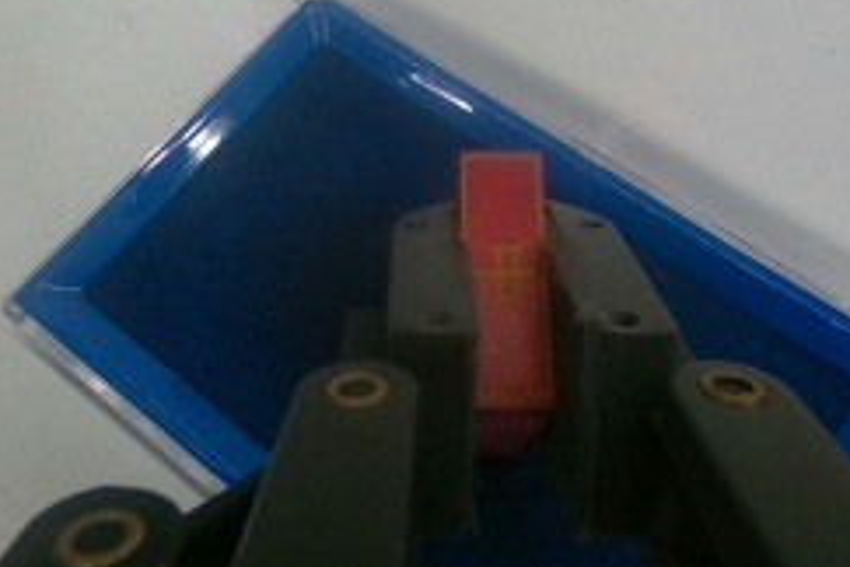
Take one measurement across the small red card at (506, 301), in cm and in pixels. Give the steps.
True span ≈ 3.9 cm
Edge pixels: (500, 150), (512, 444)
Apparent span = sqrt((512 - 500)^2 + (444 - 150)^2) = 294 px
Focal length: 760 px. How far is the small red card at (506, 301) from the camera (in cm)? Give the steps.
Distance = focal length * true span / apparent span = 760 * 3.9 / 294 = 10.1 cm
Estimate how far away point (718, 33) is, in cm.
17.0
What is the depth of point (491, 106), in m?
0.143
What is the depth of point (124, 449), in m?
0.136
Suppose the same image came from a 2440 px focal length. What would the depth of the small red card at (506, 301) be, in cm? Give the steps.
Distance = focal length * true span / apparent span = 2440 * 3.9 / 294 = 32.4 cm
